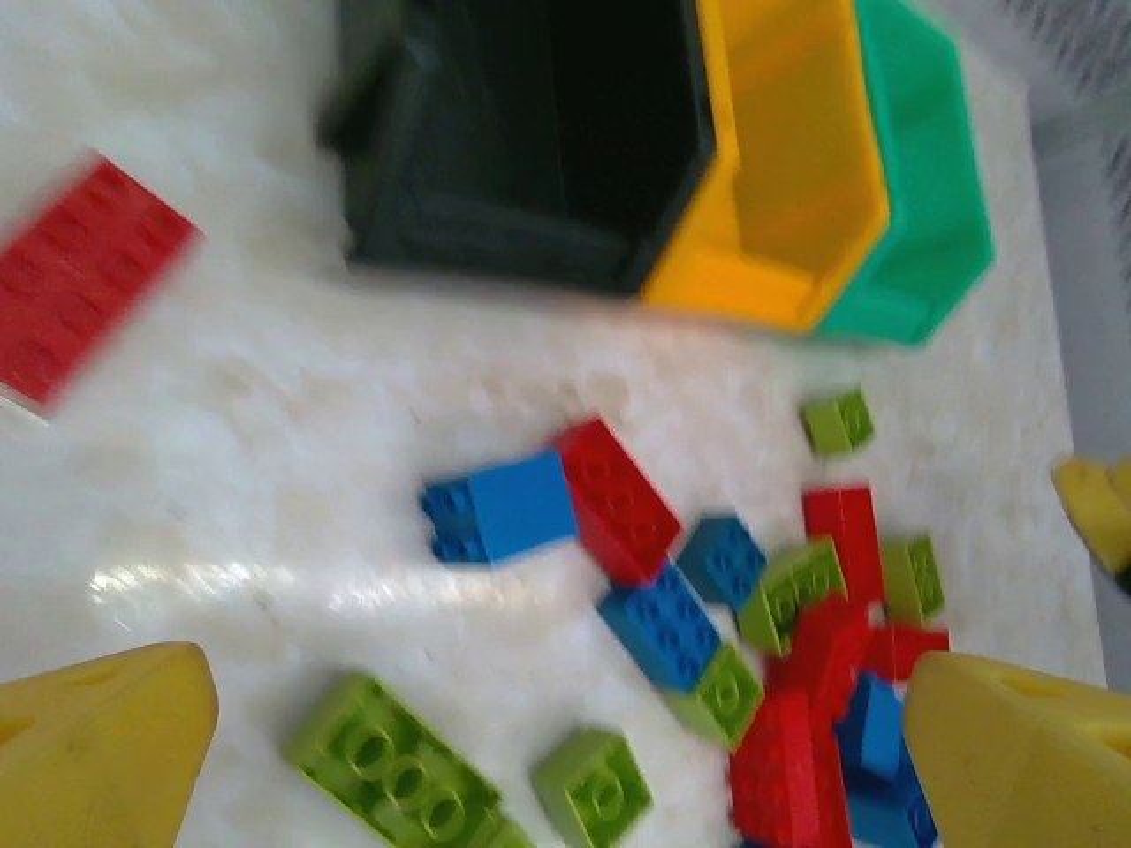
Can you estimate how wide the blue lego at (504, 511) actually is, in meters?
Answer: 0.029 meters
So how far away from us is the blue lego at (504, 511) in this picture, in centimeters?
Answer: 22.9 centimeters
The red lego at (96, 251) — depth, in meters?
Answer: 0.180 meters
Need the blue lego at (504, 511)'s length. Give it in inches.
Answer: 1.9 inches
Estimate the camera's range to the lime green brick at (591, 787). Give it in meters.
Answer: 0.243 meters
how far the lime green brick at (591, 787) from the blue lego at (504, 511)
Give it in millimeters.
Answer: 104 millimeters
